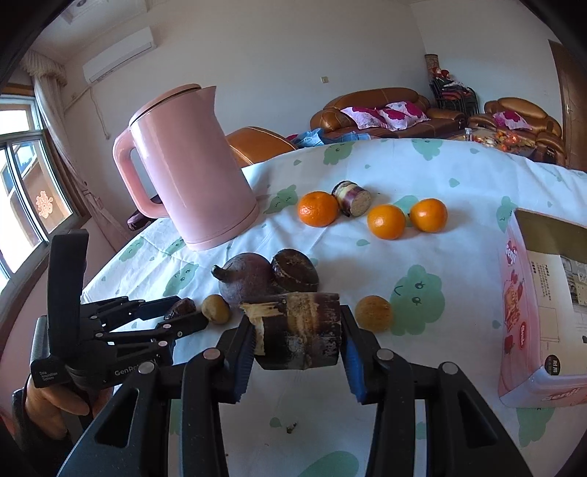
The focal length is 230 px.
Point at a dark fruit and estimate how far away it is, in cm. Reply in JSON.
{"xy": [245, 277], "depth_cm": 17.2}
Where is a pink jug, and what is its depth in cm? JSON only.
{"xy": [176, 134], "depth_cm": 22.4}
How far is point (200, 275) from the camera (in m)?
0.260
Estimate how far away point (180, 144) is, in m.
0.232
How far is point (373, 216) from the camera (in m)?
0.211
